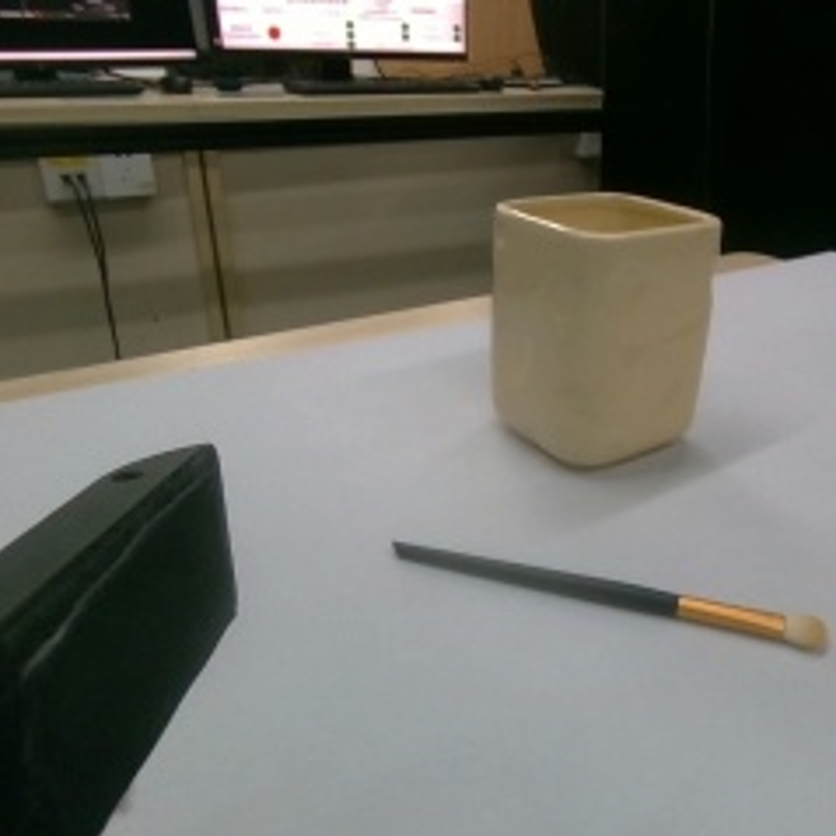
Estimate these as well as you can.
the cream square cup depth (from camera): 29.8 centimeters.
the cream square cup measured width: 9.6 centimeters.
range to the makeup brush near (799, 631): 24.9 centimeters.
